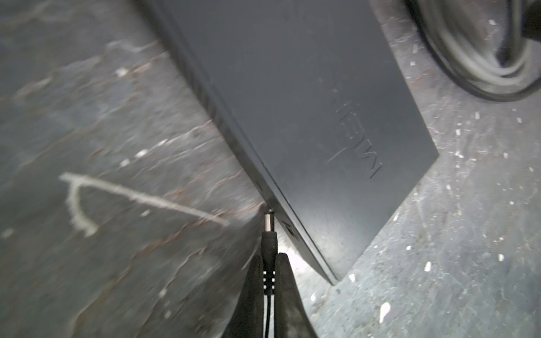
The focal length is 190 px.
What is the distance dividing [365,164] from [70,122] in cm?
14.0

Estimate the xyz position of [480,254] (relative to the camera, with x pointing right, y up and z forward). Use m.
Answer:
(0.197, -0.082, 0.176)

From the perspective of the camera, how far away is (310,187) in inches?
3.60

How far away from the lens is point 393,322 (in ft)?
0.444

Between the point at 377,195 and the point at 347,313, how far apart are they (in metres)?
0.076

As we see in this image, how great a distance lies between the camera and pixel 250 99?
3.26 inches

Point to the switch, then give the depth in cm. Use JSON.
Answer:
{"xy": [292, 102], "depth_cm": 9.1}

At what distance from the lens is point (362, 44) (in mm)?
110

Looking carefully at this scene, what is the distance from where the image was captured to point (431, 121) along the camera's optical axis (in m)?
0.158

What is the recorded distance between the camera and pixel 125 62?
85mm

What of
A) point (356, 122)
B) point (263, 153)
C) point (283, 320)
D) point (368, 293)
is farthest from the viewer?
point (368, 293)

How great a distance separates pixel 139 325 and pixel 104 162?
2.71 inches

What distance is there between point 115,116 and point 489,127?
1.012 feet

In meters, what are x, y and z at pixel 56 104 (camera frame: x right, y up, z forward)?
(-0.087, 0.021, 0.077)

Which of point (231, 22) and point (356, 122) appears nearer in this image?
point (231, 22)

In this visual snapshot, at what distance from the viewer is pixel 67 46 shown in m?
0.079

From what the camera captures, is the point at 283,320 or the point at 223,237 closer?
the point at 283,320

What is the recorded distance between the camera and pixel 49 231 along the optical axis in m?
0.075
